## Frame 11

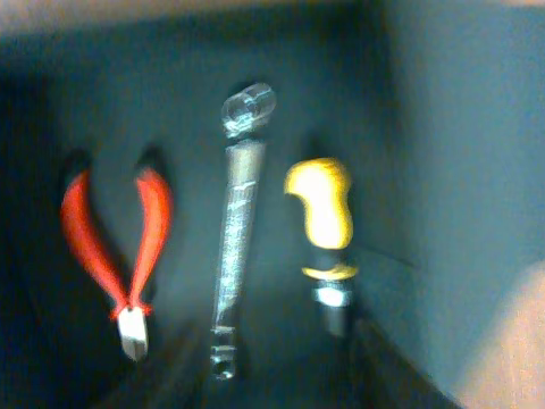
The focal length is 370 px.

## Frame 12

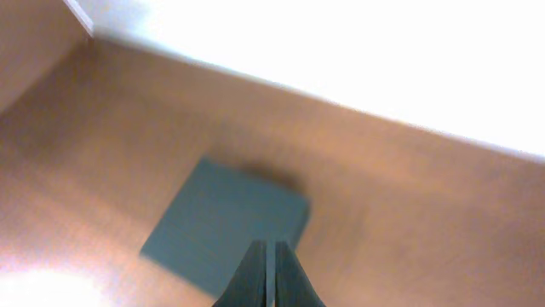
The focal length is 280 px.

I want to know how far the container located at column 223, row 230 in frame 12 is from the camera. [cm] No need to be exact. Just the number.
42
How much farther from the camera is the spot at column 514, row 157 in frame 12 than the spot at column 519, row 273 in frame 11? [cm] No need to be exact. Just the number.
20
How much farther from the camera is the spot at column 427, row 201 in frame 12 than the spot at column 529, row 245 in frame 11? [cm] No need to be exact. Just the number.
18
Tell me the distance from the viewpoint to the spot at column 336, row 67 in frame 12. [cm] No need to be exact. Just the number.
54
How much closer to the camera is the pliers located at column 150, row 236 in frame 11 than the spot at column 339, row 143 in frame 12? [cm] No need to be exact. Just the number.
37
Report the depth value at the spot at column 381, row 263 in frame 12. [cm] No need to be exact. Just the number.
44
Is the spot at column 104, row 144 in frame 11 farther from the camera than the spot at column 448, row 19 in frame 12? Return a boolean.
false
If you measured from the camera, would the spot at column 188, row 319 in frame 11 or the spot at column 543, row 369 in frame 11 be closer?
spot at column 188, row 319 in frame 11
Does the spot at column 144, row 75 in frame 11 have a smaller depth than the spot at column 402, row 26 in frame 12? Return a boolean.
true
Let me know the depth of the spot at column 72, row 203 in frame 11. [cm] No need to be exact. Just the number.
19
